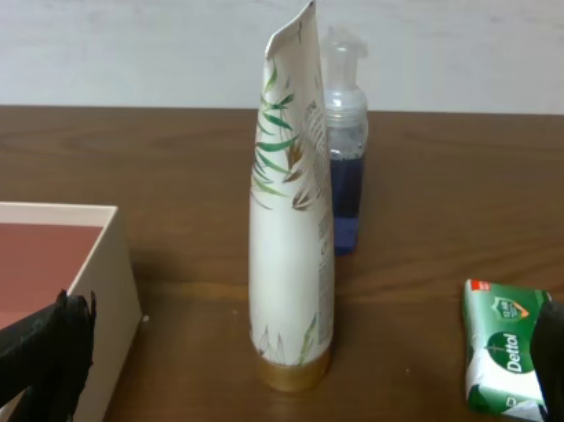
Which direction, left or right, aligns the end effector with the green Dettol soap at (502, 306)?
right
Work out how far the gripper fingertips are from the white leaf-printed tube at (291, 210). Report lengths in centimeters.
10.8 centimeters
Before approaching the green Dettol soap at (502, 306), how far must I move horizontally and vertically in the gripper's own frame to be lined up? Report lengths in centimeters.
12.4 centimeters to the right / 12.9 centimeters down
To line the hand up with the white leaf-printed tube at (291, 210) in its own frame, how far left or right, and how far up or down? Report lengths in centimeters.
0.9 centimeters to the left / 2.8 centimeters down
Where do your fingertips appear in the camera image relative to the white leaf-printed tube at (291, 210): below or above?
below
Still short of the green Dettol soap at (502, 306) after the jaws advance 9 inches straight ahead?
no
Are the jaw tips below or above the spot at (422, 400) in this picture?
above
